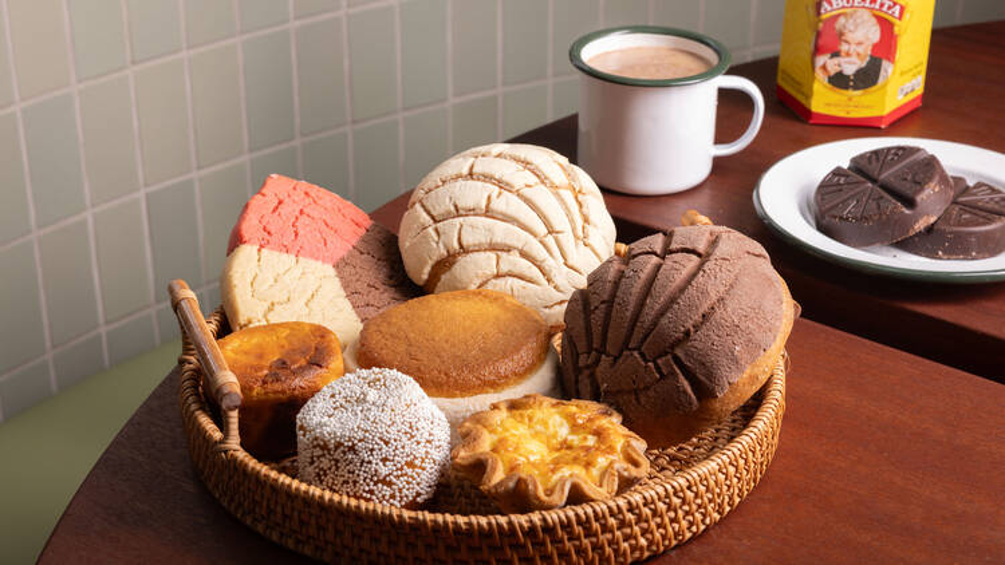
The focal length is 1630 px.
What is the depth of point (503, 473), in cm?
67.1
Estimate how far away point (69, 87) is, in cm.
117.0
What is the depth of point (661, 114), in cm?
94.2
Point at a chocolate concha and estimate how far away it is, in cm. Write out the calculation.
Pixel: (677, 330)
Opposite edges: (567, 394), (776, 273)
Span in the image = sqrt((776 - 567)^2 + (394 - 273)^2) = 241 px
Physical span: about 10.7 cm
Depth = focal length * physical span / span in the image = 1630 * 10.7 / 241 = 72.4 cm
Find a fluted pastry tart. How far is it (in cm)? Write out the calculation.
Pixel: (548, 453)
Opposite edges: (453, 451), (645, 455)
Span in the image = sqrt((645 - 453)^2 + (455 - 451)^2) = 192 px
Physical span: about 8.0 cm
Depth = focal length * physical span / span in the image = 1630 * 8.0 / 192 = 67.9 cm
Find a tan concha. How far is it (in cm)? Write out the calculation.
Pixel: (508, 226)
Opposite edges: (404, 221), (613, 232)
Span in the image = sqrt((613 - 404)^2 + (232 - 221)^2) = 209 px
Physical span: about 10.7 cm
Depth = focal length * physical span / span in the image = 1630 * 10.7 / 209 = 83.4 cm
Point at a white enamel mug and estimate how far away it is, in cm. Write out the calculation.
Pixel: (654, 114)
Opposite edges: (579, 118), (763, 107)
Span in the image = sqrt((763 - 579)^2 + (118 - 107)^2) = 184 px
Physical span: about 10.8 cm
Depth = focal length * physical span / span in the image = 1630 * 10.8 / 184 = 95.7 cm
